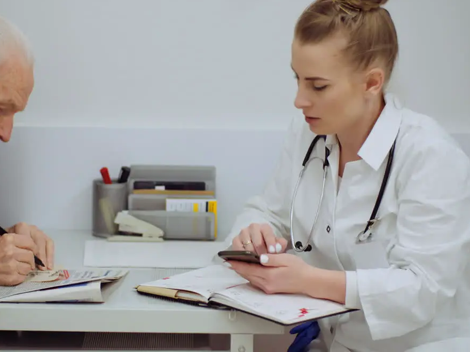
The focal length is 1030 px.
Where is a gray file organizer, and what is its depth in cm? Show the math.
Pixel: (158, 199)
Edges: (130, 176), (217, 224)
Apparent span = √((217 - 130)² + (224 - 176)²) = 99 px
Actual span ≈ 20.1 cm
Distance = focal length × actual span / apparent span = 1030 × 20.1 / 99 = 209.1 cm
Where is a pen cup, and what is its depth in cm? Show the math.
Pixel: (107, 206)
Edges: (101, 237), (111, 184)
Apparent span = √((111 - 101)² + (237 - 184)²) = 54 px
Actual span ≈ 11.0 cm
Distance = focal length × actual span / apparent span = 1030 × 11.0 / 54 = 209.8 cm
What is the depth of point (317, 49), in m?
1.69
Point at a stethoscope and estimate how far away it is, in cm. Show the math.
Pixel: (326, 164)
Edges: (289, 232), (394, 147)
Apparent span = √((394 - 289)² + (232 - 147)²) = 135 px
Actual span ≈ 22.7 cm
Distance = focal length × actual span / apparent span = 1030 × 22.7 / 135 = 173.2 cm
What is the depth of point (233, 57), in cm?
218.0
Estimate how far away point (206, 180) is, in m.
2.14
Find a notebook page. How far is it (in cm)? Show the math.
Pixel: (280, 304)
Edges: (214, 297), (348, 311)
Apparent span = √((348 - 214)² + (311 - 297)²) = 135 px
Actual span ≈ 20.8 cm
Distance = focal length × actual span / apparent span = 1030 × 20.8 / 135 = 158.7 cm
